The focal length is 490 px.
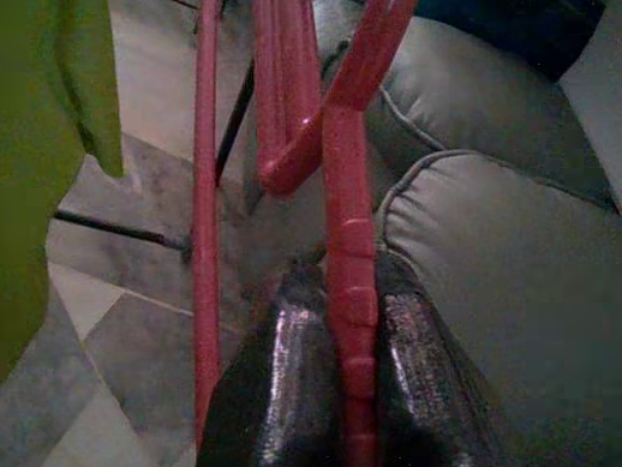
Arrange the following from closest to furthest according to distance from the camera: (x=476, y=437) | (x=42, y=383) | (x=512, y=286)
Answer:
(x=476, y=437) < (x=512, y=286) < (x=42, y=383)

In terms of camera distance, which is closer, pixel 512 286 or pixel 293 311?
pixel 293 311

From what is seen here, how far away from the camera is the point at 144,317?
0.768 metres

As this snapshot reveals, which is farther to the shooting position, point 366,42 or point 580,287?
point 580,287

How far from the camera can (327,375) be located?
6.2 centimetres

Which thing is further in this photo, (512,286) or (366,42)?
(512,286)

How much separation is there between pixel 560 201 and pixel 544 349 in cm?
11.8

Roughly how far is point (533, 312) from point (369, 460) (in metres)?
0.318

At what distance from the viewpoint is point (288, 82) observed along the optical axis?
0.119 m

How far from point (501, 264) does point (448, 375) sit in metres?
0.305

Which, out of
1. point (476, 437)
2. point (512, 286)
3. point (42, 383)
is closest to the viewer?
point (476, 437)

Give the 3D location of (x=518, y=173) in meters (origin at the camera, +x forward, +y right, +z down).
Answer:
(0.389, 0.164, -0.048)

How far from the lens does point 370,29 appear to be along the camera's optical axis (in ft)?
0.240

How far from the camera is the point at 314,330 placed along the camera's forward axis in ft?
0.213

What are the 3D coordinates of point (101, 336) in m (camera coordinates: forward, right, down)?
(0.728, -0.321, 0.158)

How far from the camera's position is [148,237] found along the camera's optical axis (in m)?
0.807

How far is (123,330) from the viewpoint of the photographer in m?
0.746

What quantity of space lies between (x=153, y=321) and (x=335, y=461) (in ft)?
2.512

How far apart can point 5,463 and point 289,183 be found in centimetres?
71.0

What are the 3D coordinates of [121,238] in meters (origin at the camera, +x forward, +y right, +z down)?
(0.807, -0.320, 0.008)

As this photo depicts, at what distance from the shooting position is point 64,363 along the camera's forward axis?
690 millimetres

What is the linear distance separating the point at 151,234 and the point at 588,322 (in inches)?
25.78

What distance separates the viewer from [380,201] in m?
0.438
